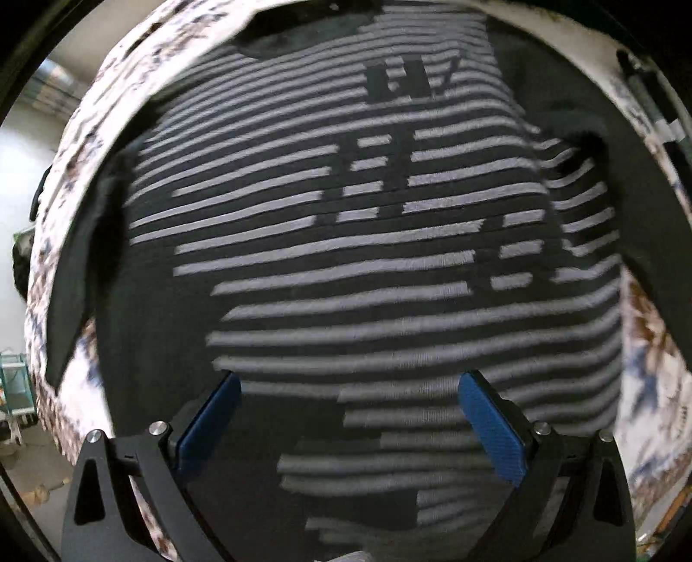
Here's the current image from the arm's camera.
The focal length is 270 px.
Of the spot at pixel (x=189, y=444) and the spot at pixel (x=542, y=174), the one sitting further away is the spot at pixel (x=542, y=174).
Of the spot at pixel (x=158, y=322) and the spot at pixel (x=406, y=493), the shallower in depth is the spot at pixel (x=406, y=493).
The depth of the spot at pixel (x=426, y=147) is 14.4 centimetres.
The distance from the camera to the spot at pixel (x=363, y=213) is 14.8 centimetres.
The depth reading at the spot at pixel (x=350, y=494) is 13.4 centimetres.
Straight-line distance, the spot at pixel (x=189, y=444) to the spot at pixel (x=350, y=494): 11.8 centimetres.
